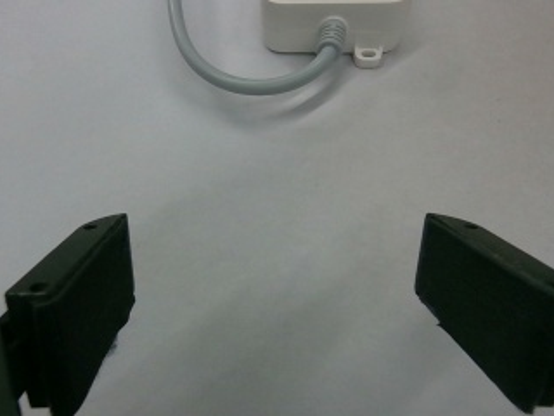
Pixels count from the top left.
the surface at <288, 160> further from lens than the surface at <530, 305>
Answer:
Yes
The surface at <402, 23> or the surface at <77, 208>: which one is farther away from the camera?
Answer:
surface at <402, 23>
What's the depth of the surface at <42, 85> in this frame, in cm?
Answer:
19.8
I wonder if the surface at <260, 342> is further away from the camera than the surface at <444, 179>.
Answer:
No
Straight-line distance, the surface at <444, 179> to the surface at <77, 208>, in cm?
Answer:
15.5
